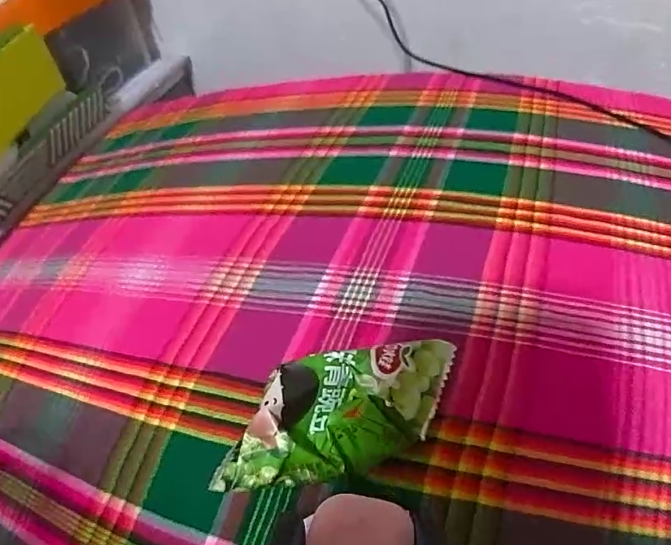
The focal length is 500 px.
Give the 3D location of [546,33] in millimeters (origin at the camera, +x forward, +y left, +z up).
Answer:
(510, -238, 298)

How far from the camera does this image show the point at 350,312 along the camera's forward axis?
0.22 meters

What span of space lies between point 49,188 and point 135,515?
39.0cm

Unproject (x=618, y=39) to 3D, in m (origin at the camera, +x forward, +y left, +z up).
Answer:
(0.473, -0.314, 0.294)

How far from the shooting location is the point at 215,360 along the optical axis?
0.724 feet

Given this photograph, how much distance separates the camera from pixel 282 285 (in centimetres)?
24.7

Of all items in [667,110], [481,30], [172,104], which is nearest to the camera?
[667,110]

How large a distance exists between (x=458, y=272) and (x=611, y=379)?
85 millimetres

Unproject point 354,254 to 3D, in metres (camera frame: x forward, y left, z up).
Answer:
(0.252, -0.009, 0.009)

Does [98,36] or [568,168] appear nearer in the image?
[568,168]

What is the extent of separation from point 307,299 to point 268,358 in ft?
0.12

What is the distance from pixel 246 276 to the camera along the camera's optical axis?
25.8 centimetres

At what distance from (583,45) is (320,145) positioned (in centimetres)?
38.2

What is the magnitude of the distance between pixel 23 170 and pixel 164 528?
0.46 metres

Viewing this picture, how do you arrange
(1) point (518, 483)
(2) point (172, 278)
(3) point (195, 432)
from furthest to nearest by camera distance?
(2) point (172, 278)
(3) point (195, 432)
(1) point (518, 483)

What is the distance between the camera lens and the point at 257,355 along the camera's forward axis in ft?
0.71

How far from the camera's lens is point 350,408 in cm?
15.3

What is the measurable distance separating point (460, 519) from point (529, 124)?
26.8 centimetres

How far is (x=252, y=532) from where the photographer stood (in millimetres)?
159

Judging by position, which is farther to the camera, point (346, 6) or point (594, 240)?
point (346, 6)

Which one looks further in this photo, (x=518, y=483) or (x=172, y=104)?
(x=172, y=104)

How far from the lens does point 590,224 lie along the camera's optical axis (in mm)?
236

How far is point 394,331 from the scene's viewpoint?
211 millimetres
